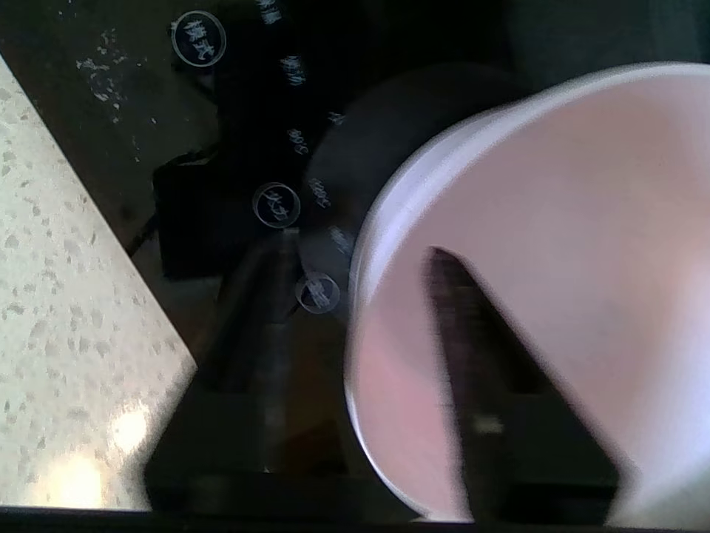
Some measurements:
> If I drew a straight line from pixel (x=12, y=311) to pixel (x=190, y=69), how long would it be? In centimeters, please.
9.5 cm.
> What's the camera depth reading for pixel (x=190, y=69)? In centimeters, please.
13.4 cm.
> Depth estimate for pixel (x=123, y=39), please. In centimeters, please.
12.6 cm.
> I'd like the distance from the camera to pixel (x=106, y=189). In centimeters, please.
13.9 cm.
